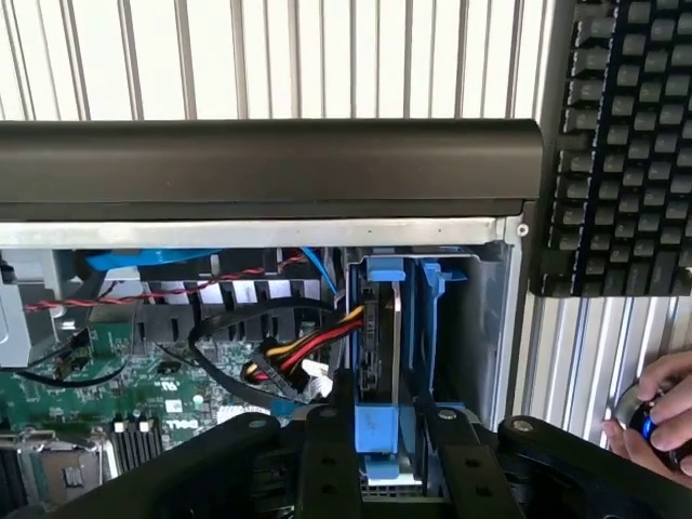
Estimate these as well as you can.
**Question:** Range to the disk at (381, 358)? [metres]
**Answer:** Depth: 0.206 metres.

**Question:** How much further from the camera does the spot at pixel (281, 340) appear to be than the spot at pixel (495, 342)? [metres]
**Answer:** Close to 0.064 metres.

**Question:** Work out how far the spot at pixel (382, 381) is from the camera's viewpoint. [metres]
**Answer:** 0.209 metres or so.

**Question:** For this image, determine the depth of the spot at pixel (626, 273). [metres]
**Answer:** It's about 0.328 metres away.

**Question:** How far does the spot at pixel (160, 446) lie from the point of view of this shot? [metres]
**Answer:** 0.367 metres, roughly.

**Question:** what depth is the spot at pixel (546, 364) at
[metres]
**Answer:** Roughly 0.385 metres.

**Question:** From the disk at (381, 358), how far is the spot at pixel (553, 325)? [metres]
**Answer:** approx 0.237 metres

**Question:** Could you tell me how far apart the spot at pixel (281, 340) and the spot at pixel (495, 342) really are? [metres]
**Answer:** Somewhere around 0.129 metres.

